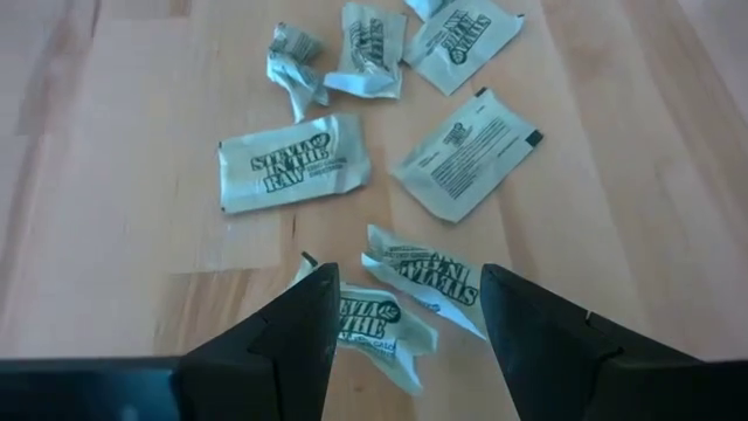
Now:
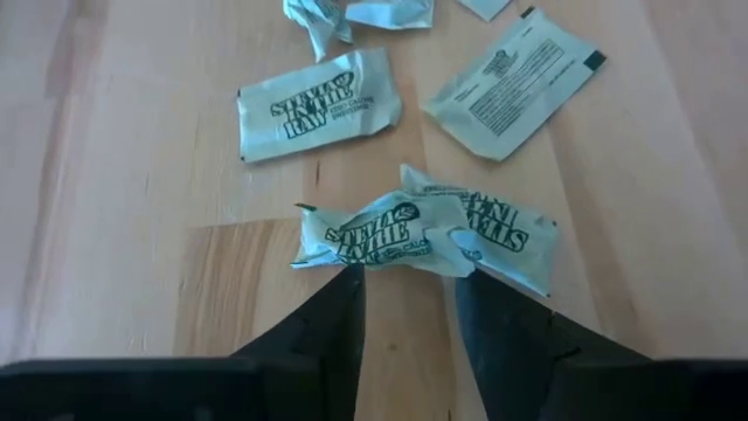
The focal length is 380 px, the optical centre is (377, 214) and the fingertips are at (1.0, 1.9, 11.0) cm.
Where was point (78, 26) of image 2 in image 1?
[54, 65]
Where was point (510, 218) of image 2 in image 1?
[463, 276]
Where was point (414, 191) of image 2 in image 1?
[381, 250]
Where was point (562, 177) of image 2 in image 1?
[507, 238]
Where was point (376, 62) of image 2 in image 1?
[350, 126]
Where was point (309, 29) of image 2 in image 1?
[290, 92]
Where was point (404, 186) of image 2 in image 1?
[371, 244]
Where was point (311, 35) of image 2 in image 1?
[292, 98]
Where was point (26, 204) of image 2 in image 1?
out of view
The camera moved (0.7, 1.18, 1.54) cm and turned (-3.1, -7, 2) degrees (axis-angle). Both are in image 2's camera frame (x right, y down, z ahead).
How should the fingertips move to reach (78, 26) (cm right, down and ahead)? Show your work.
In image 1: (54, 65)
Lens distortion: small
Corrected for the turn = (54, 65) rotated by (3.1, 7, -2) degrees = (116, 65)
Parallax in y = 65 - 26 = 39 px
Pixels from centre = 65 - 214 = -149 px
Depth = (focal length * move down - pixels from centre * move ahead) / parallax = (380 * 1.18 - (-149) * 1.54) / 39 = (448.4 - (-229.46)) / 39 = 677.86 / 39 = 17.4 cm
Right of the camera: about -13.9 cm
Down from the camera: about -8.7 cm
From the fingertips = (right, down, depth) - fingertips = (-13.9, -8.7, 17.4) - (1.0, 1.9, 11.0) = (-14.9, -10.6, 6.4) cm
Between the fingers? no
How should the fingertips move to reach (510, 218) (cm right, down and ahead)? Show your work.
In image 1: (463, 276)
Lens distortion: small
Corrected for the turn = (463, 276) rotated by (3.1, 7, -2) degrees = (514, 253)
Parallax in y = 253 - 218 = 35 px
Pixels from centre = 253 - 214 = 39 px
Depth = (focal length * move down - pixels from centre * move ahead) / parallax = (380 * 1.18 - 39 * 1.54) / 35 = (448.4 - 60.06) / 35 = 388.34 / 35 = 11.1 cm
Right of the camera = (x - centre x) * depth / focal length = (510 - 377) * 11.1 / 380 = 3.9 cm
Down from the camera = (y - centre y) * depth / focal length = (218 - 214) * 11.1 / 380 = 0.1 cm
From the fingertips = (right, down, depth) - fingertips = (3.9, 0.1, 11.1) - (1.0, 1.9, 11.0) = (2.9, -1.8, 0.1) cm
Between the fingers? maybe
